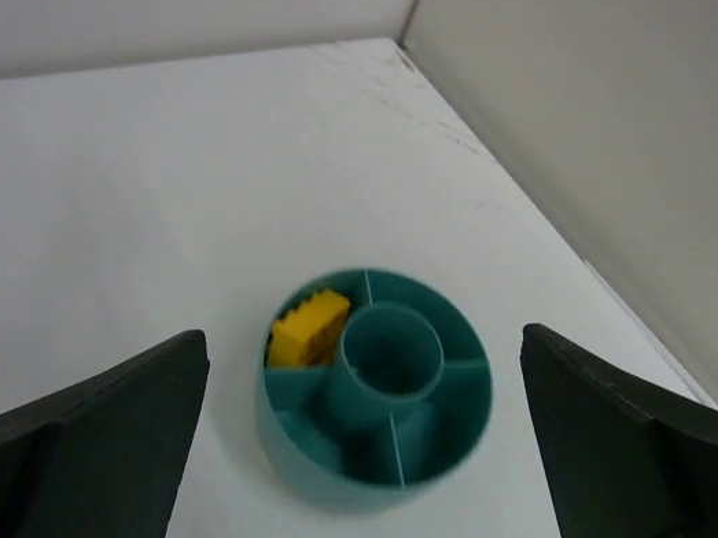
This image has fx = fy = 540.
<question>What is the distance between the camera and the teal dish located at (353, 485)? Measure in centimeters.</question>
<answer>28.8 centimeters</answer>
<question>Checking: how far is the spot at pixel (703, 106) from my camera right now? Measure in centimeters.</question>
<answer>45.7 centimeters</answer>
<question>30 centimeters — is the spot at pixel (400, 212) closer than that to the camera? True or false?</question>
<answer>false</answer>
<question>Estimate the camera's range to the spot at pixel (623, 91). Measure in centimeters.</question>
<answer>51.2 centimeters</answer>
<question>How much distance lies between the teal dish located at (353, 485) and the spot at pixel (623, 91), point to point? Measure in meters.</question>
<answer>0.448 meters</answer>
